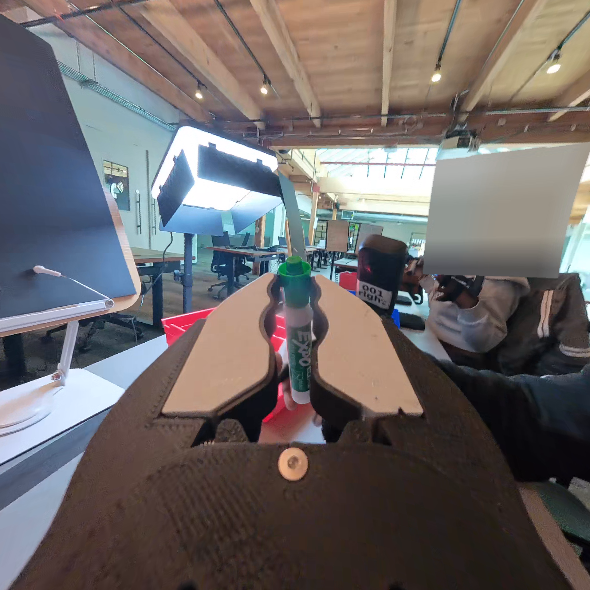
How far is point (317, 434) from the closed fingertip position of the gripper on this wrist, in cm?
32.6

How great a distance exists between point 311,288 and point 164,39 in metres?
5.02

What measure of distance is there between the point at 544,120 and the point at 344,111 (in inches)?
122.67

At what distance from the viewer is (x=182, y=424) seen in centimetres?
6.1

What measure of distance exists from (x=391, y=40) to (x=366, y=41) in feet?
1.68

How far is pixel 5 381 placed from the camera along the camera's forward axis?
1.46 metres

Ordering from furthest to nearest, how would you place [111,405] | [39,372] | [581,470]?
1. [39,372]
2. [111,405]
3. [581,470]

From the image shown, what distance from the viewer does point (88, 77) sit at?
3.52 metres

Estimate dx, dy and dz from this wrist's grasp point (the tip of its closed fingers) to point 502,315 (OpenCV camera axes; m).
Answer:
(0.734, 0.080, 0.732)

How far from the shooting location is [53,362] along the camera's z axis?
170.8 cm

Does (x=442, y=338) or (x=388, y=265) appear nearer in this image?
(x=388, y=265)

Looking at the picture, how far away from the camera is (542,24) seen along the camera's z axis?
2.57 metres

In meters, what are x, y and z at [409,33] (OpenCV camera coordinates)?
(1.318, -3.022, 2.859)

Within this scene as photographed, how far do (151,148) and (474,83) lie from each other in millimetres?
5533

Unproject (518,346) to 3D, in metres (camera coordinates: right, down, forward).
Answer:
(0.784, 0.180, 0.867)

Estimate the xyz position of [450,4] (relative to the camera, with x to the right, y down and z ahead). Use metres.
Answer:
(1.564, -2.920, 2.488)

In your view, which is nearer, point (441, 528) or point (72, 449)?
point (441, 528)

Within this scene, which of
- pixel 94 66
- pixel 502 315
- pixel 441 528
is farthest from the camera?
pixel 94 66

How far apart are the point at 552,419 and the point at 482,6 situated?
13.278 feet

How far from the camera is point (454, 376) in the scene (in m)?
0.33

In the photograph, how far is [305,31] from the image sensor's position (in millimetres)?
2971

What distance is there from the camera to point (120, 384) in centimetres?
44.8

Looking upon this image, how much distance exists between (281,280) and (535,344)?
109.7 centimetres

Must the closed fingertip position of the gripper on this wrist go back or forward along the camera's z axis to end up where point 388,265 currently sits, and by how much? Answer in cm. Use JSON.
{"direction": "forward", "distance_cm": 8.9}

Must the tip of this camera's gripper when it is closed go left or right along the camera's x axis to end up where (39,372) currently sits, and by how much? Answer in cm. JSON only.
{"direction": "left", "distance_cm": 162.3}

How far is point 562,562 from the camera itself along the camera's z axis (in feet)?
0.82

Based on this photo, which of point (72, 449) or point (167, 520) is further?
point (72, 449)
